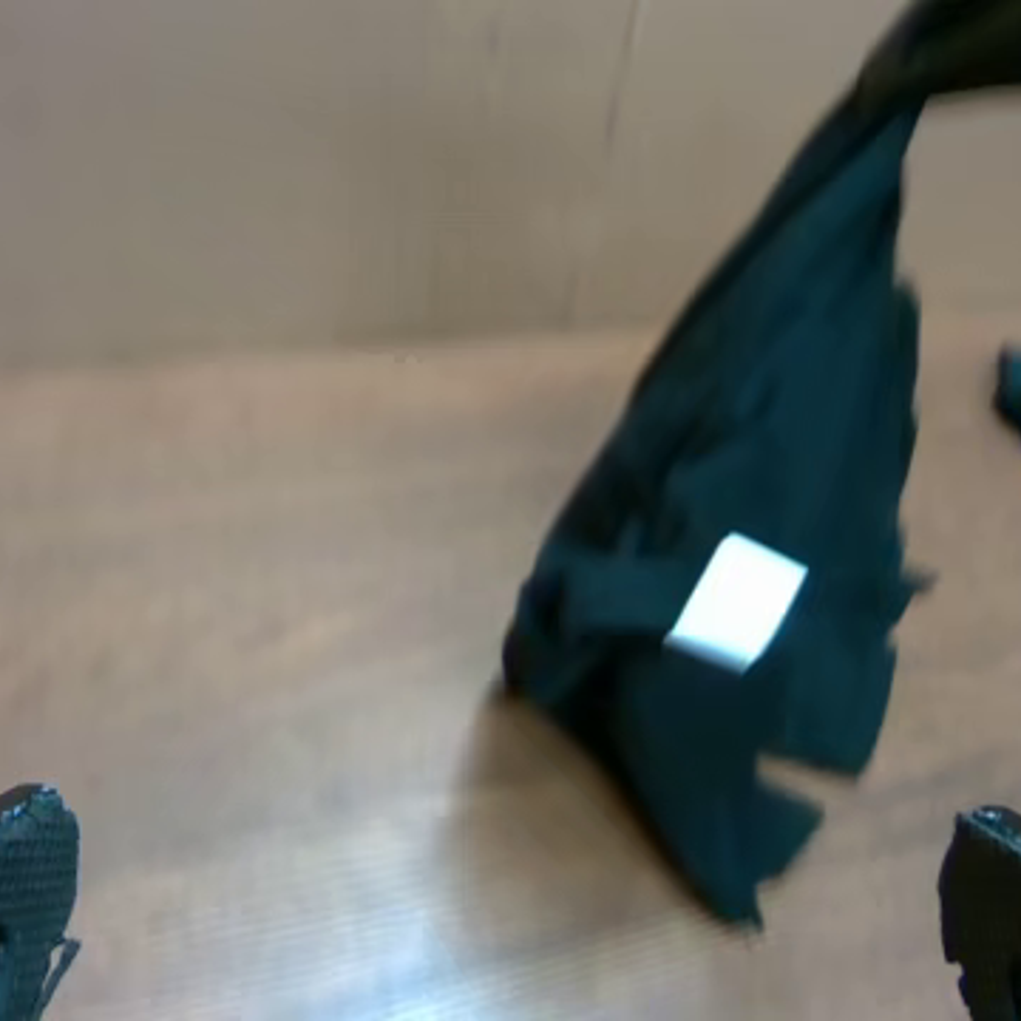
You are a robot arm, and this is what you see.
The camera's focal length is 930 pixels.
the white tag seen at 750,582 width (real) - 1.4in
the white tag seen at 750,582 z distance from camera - 13.7in
